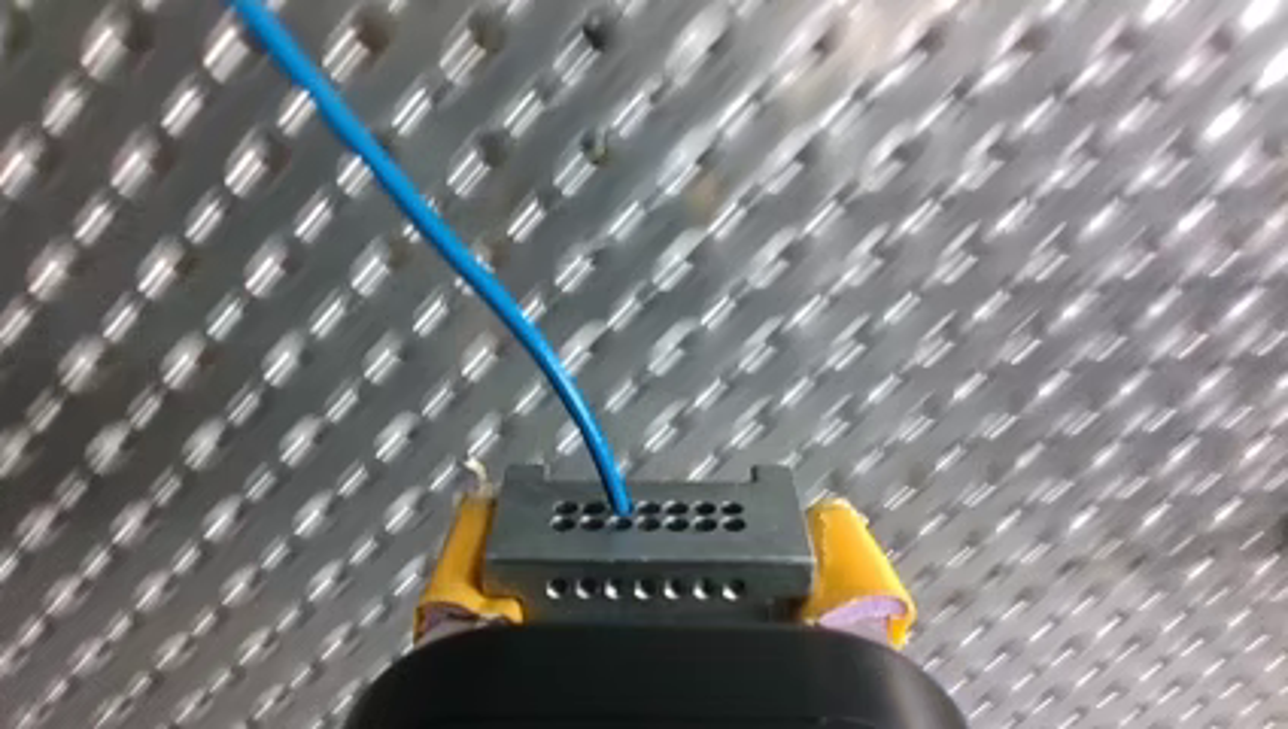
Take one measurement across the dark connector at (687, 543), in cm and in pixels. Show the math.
Physical span ≈ 4.2 cm
Opposite edges: (484, 543), (809, 543)
Span in pixels = 809 - 484 = 325 px
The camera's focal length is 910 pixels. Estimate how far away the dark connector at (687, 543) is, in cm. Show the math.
Distance = focal length × physical span / span in pixels = 910 × 4.2 / 325 = 11.8 cm
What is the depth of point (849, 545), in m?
0.122
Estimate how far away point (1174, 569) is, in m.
0.251
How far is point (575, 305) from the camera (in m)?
0.190
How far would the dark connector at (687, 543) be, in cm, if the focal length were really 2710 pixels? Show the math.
Distance = focal length × physical span / span in pixels = 2710 × 4.2 / 325 = 35.0 cm
